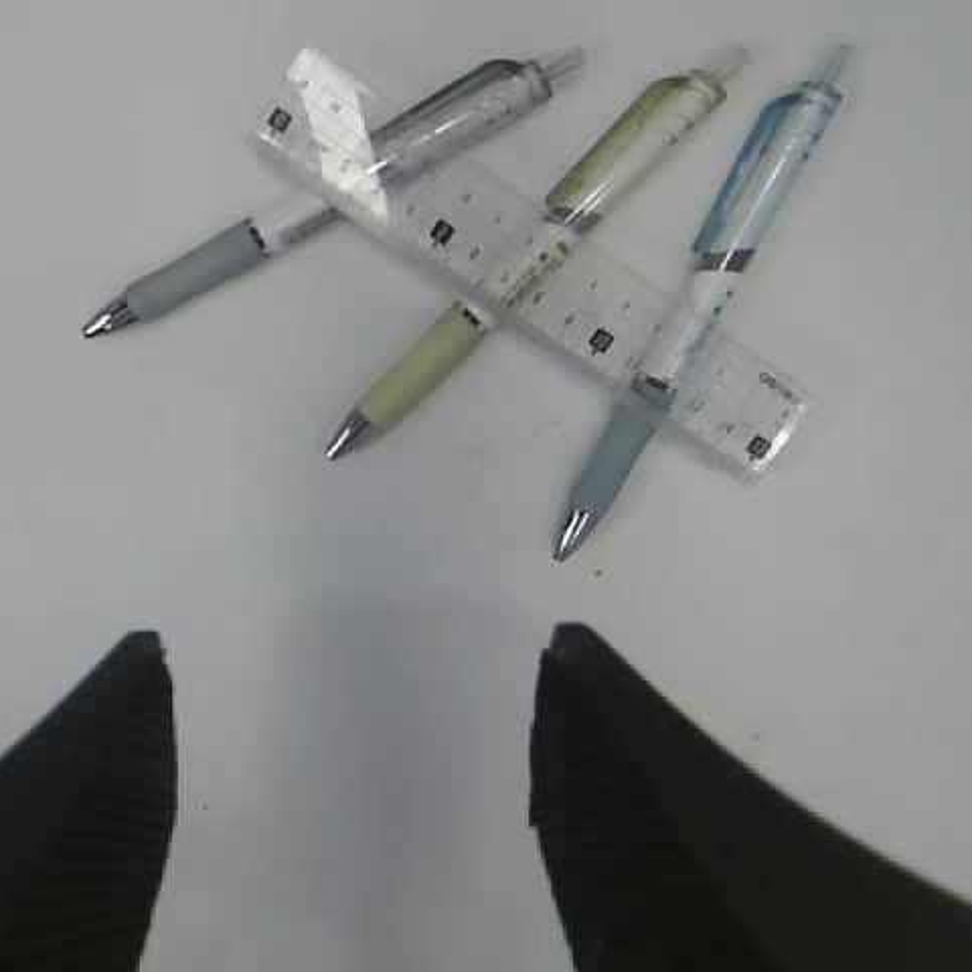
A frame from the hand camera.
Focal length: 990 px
If the photo were rotated 90 degrees clockwise, which would be further left: the blue pen located at (622, 436) or the grey pen located at (237, 254)?
the blue pen

If the yellow-green pen located at (420, 361) were nudged slightly to the left from the camera's view, would the yellow-green pen located at (420, 361) and the grey pen located at (237, 254) end up further apart or closer together?
closer together

If the gripper ignored the item closer to the image's bottom edge, which of the grey pen located at (237, 254) or the blue pen located at (622, 436) would it pick?
the grey pen

If the image were rotated 180 degrees, which side of the grey pen located at (237, 254) would the yellow-green pen located at (420, 361) be on, right or left?
left

